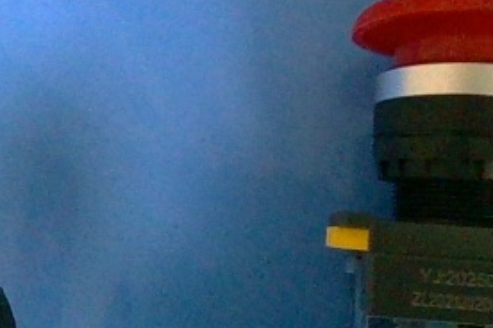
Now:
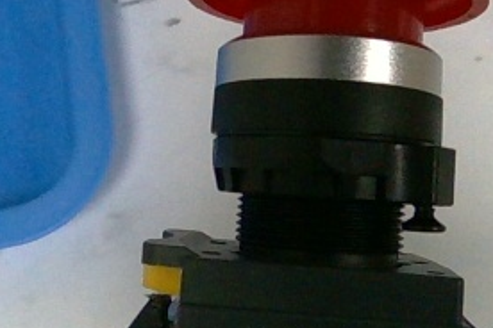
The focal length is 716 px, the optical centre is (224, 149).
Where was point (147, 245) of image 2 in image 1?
on the gripper
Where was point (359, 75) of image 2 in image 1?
moved
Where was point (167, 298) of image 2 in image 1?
on the gripper
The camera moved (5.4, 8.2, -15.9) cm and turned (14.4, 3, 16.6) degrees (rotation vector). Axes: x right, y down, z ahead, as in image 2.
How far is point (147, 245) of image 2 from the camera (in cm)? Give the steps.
In image 1: it moves with the camera, so can't triangulate
Estimated depth ≈ 8.5 cm
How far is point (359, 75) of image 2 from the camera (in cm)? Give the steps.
In image 1: it moved, so can't triangulate
Estimated depth ≈ 7.7 cm
